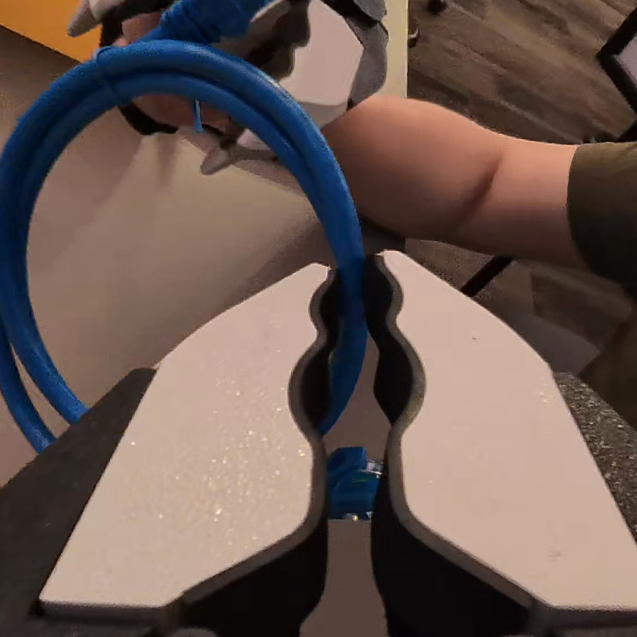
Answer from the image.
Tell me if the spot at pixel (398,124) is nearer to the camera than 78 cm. yep
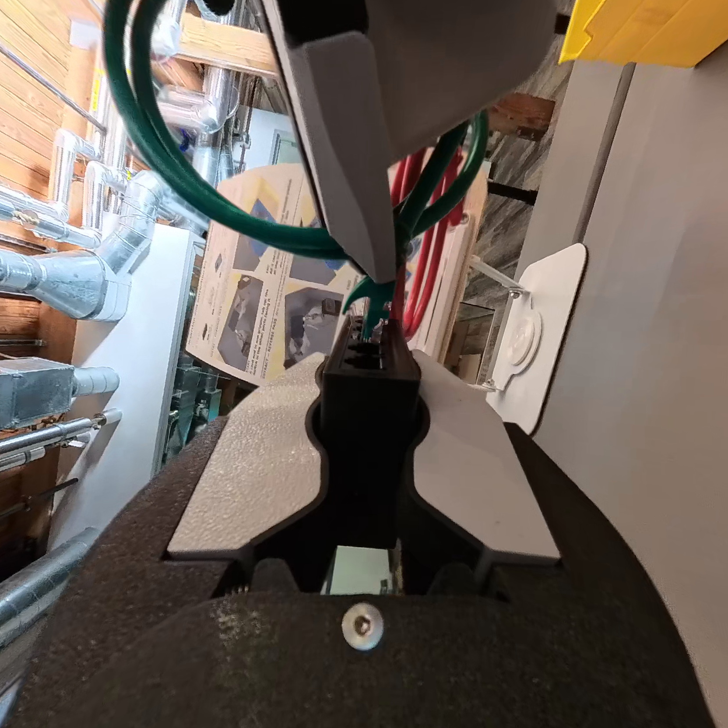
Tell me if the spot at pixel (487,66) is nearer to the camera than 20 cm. yep
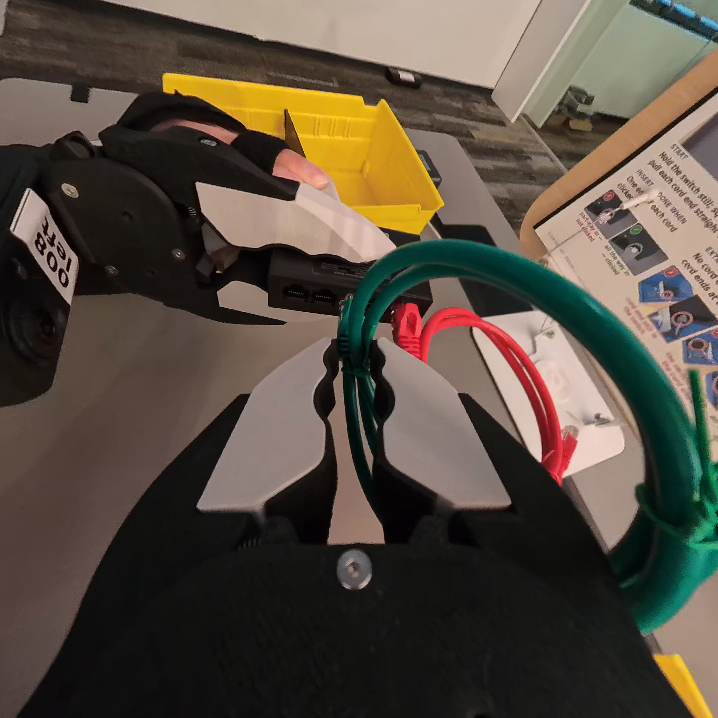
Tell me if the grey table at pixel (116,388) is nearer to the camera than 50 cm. yep
